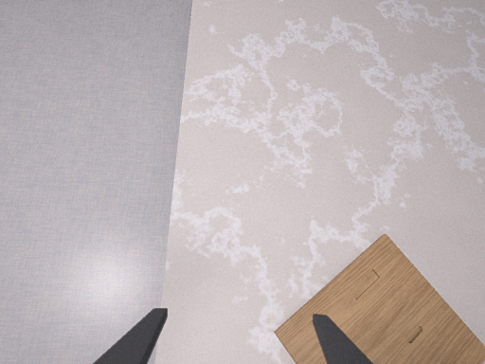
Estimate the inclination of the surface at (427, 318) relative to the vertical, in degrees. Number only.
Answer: 90
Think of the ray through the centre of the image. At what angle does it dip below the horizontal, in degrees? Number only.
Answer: 66
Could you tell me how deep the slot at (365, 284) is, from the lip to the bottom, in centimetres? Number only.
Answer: 0.4
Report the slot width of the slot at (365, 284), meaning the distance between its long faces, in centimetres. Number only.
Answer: 1.3
